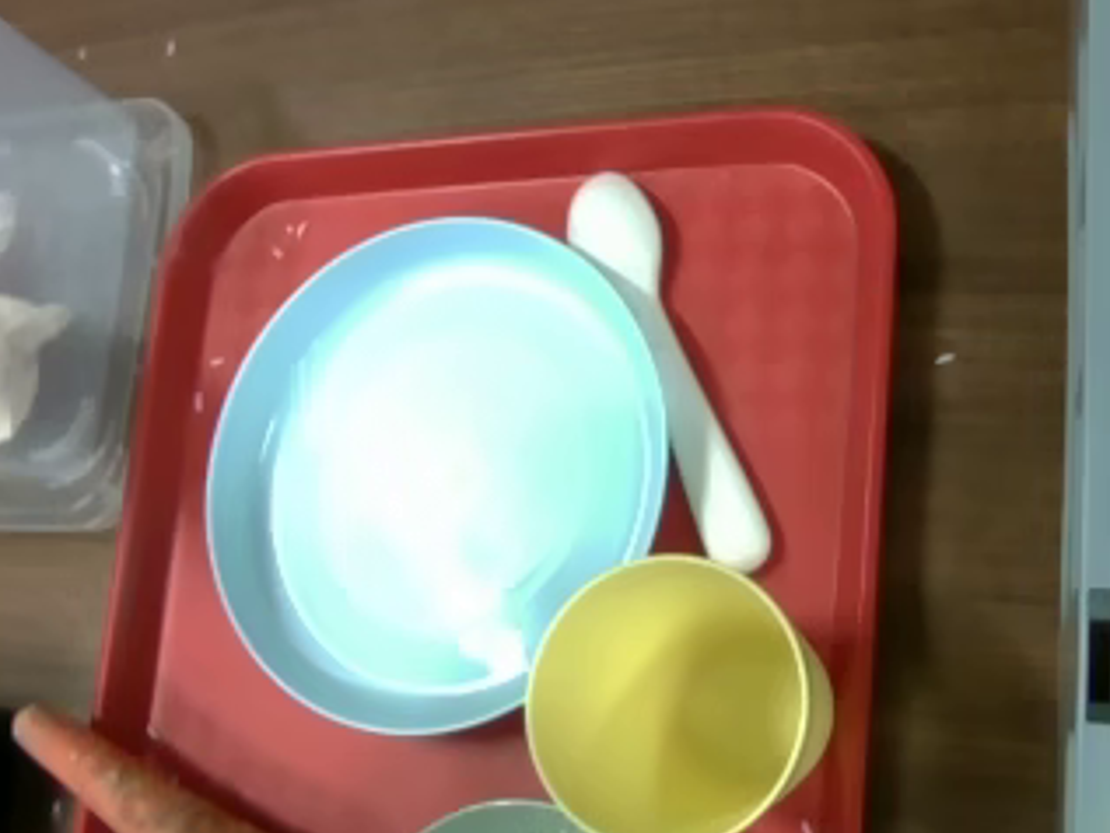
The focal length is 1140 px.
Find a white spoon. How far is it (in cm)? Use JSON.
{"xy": [611, 215], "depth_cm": 40.1}
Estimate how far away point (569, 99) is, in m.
0.428
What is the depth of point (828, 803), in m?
0.350
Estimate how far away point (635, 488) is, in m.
0.384
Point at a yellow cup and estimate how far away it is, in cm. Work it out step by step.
Location: (681, 687)
Edges: (555, 795), (782, 613)
Apparent size = sqrt((782 - 555)^2 + (795 - 613)^2) = 291 px
Actual size ≈ 8.5 cm
Depth = focal length * actual size / apparent size = 1140 * 8.5 / 291 = 33.3 cm
